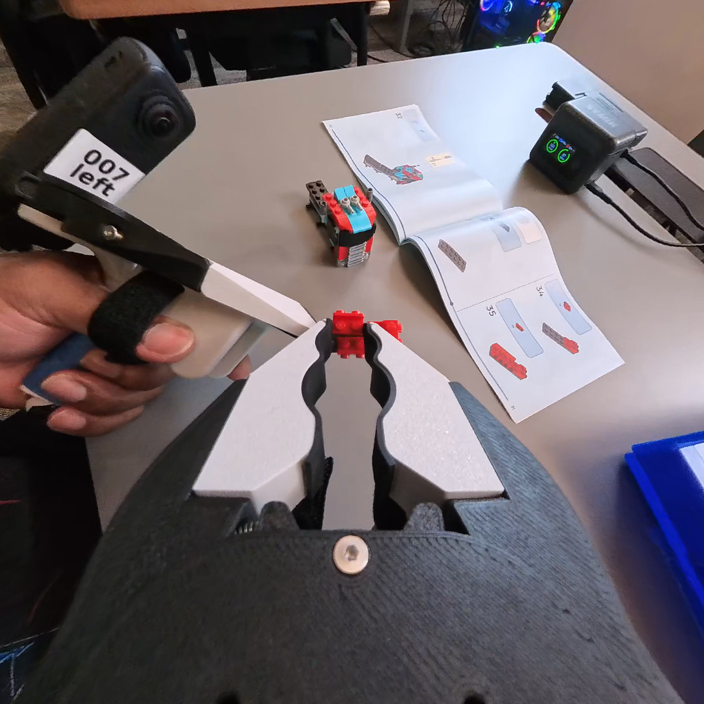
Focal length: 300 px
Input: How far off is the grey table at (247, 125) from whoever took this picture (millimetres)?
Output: 329mm from the camera.
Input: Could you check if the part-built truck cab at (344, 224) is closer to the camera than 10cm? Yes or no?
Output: No
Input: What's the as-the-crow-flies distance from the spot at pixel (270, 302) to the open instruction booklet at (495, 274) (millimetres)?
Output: Somewhere around 213mm.
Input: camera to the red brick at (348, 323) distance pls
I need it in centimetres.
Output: Maybe 15.1cm.
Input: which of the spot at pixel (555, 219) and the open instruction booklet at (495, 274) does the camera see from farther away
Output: That's the spot at pixel (555, 219).
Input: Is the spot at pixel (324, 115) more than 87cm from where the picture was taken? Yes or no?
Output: No
